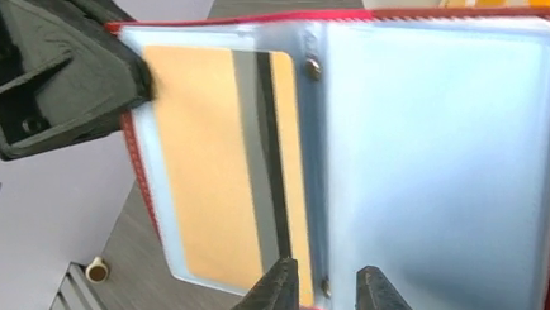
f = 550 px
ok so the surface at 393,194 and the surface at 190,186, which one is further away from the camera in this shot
surface at 190,186
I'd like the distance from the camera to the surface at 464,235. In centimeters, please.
13.0
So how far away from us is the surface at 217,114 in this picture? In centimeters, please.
17.0
